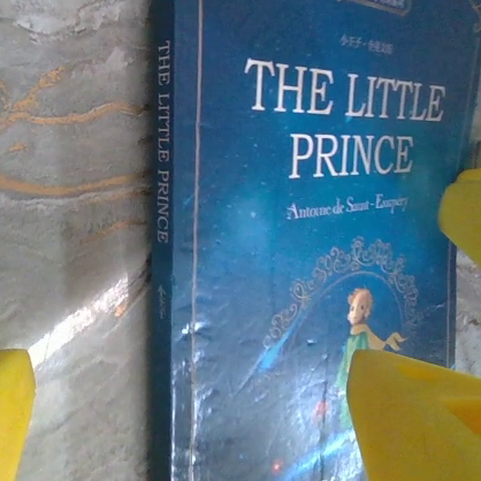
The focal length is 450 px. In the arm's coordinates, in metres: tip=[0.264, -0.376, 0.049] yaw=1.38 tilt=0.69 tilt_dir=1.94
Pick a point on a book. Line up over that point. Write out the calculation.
Book: pixel (318, 52)
Going straight down, the gripper lands at: (125, 331)
Gap right in the image ~ 0.057 m
Gap up in the image ~ 0.075 m
Image right, in the arm's axes = (cos(yaw), sin(yaw)) = (cos(1.38), sin(1.38)) = (0.190, 0.982)
Image up, in the arm's axes = (-sin(yaw), cos(yaw)) = (-0.982, 0.190)
Move = gap right * image right + gap up * image up = 0.057 * (0.190, 0.982) + 0.075 * (-0.982, 0.190) = (-0.063, 0.070) m
Target = tip + move = (0.264, -0.376) + (-0.063, 0.070) = (0.201, -0.306) m
Distance to move = sqrt((-0.063)**2 + 0.070**2) = 0.094 m
Lined up to begin with (within 0.02 m)? 0.094 >= 0.02, so no
